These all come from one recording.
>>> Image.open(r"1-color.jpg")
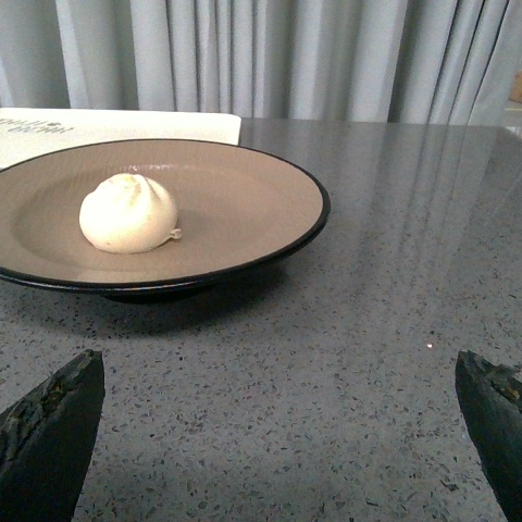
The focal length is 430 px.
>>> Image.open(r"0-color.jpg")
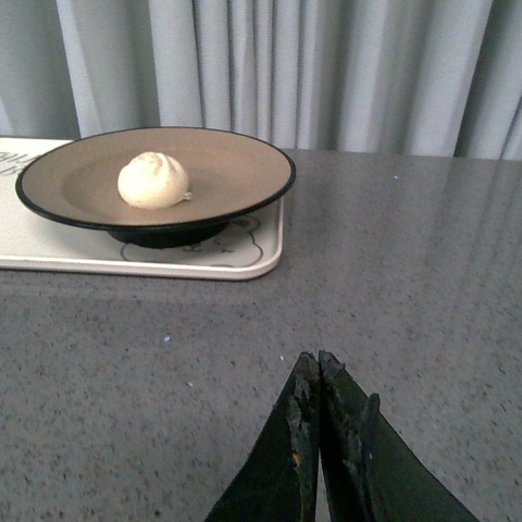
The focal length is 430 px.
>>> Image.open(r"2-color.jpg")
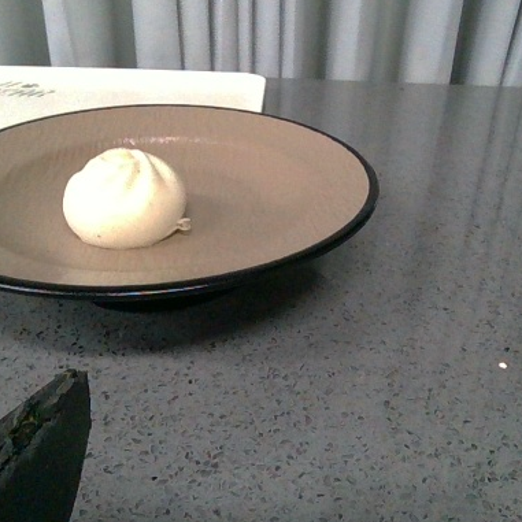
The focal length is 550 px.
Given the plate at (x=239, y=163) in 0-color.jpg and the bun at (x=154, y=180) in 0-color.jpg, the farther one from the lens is the plate.
